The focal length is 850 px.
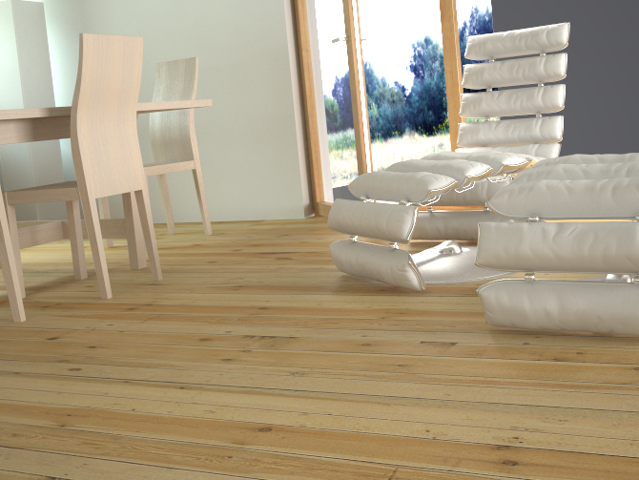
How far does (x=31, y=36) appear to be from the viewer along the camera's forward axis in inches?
220

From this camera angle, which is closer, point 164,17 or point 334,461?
point 334,461

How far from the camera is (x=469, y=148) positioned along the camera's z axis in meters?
4.22

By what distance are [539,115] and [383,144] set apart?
22257 millimetres

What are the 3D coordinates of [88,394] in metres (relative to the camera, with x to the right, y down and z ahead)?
(-0.57, 0.38, 2.14)

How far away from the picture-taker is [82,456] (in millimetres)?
1741

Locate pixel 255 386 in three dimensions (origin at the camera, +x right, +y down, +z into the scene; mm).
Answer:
(-154, 349, 2070)

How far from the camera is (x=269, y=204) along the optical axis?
17.4 feet

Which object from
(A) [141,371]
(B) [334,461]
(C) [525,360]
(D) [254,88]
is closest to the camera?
(B) [334,461]

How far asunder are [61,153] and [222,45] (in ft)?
5.09

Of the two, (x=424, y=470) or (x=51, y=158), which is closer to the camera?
(x=424, y=470)

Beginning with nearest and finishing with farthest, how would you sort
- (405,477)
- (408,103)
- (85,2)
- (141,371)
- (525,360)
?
(405,477)
(525,360)
(141,371)
(85,2)
(408,103)

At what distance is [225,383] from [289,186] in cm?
318

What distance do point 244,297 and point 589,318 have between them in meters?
1.36

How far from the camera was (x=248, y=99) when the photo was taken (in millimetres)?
5245

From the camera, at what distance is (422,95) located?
1091 inches

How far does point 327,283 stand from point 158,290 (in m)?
0.69

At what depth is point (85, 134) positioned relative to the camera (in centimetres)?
327

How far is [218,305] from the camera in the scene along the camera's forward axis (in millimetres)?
2996

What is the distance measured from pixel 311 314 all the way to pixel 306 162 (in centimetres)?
261

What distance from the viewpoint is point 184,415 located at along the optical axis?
1.92m

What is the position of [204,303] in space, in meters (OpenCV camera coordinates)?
(-0.41, 0.23, 3.05)
